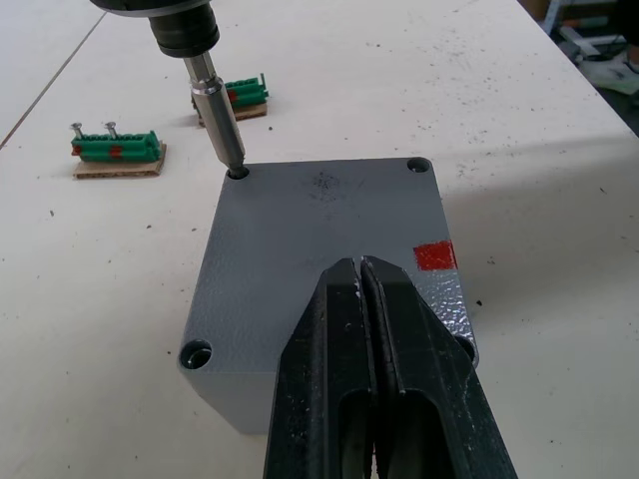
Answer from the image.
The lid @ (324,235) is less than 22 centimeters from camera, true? yes
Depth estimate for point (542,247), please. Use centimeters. 17.3 centimeters
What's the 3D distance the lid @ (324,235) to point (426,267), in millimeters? 30 millimeters
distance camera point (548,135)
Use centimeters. 22.6 centimeters
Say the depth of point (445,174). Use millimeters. 207 millimeters
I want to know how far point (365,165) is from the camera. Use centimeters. 13.2 centimeters
